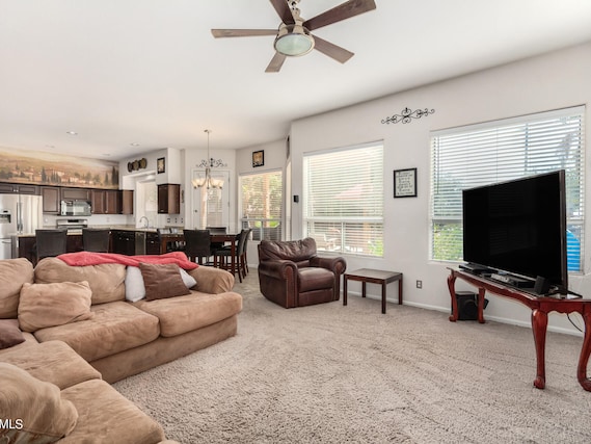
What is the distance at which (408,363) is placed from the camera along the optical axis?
2.63 metres

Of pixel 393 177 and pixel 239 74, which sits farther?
pixel 393 177

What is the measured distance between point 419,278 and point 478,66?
256 centimetres

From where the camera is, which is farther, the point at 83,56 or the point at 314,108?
the point at 314,108

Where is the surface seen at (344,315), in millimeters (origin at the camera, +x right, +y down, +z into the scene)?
(571, 1104, 3875)

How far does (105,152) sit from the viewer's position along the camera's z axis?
795 cm

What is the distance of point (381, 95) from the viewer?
4.48 metres

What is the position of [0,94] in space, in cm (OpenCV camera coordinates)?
(-391, -169, 415)

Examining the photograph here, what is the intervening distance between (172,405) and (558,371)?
2.78 metres

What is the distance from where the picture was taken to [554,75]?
3.40 meters

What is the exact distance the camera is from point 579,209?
10.9 feet

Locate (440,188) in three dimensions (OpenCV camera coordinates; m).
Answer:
(1.82, -0.42, 4.16)

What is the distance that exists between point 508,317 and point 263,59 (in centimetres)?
385

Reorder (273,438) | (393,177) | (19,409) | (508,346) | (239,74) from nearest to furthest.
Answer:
(19,409) → (273,438) → (508,346) → (239,74) → (393,177)

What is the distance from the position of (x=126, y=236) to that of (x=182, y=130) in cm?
292

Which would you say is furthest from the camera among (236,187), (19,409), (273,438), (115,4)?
(236,187)

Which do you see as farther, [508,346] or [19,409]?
[508,346]

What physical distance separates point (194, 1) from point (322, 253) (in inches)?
150

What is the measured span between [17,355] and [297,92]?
12.7 ft

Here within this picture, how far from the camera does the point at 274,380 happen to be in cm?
232

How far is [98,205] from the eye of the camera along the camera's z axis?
28.3 ft

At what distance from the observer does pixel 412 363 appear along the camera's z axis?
2.63m

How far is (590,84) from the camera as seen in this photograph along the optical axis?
3242mm
